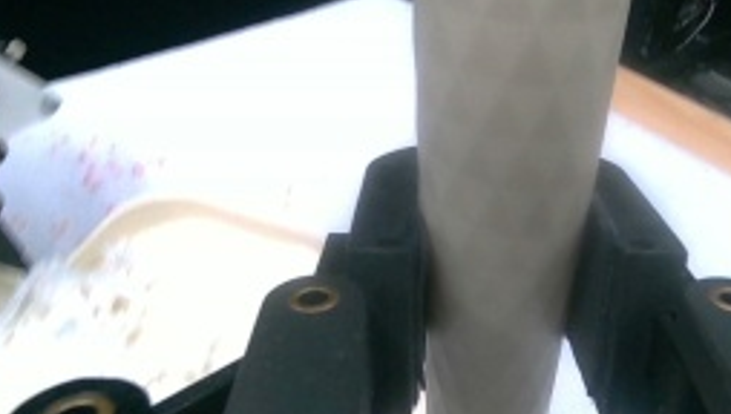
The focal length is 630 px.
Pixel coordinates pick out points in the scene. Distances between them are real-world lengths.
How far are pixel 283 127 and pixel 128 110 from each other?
102 millimetres

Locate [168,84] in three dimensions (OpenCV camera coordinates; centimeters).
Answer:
(-13.4, -8.5, 44.9)

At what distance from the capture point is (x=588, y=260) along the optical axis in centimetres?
8.2

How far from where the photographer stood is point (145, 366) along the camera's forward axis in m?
0.28

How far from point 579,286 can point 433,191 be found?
25 millimetres

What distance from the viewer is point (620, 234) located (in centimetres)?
7.5

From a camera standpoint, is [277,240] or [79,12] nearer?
[277,240]

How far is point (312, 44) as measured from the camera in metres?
0.50

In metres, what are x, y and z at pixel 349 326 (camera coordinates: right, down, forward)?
(-0.001, 0.013, 0.068)

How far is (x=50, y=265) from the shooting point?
316 mm

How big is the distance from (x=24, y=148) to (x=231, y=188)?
129 millimetres

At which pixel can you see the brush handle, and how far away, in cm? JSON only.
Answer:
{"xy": [528, 127], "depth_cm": 6.8}

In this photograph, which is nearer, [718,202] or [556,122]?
[556,122]

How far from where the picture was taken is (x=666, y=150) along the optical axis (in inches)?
15.57

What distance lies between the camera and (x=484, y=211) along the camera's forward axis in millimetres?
76

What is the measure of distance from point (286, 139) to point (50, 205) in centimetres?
13.3

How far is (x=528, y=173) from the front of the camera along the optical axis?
0.07 m

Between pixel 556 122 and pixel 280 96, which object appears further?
pixel 280 96

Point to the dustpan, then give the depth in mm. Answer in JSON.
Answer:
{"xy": [119, 314], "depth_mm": 295}
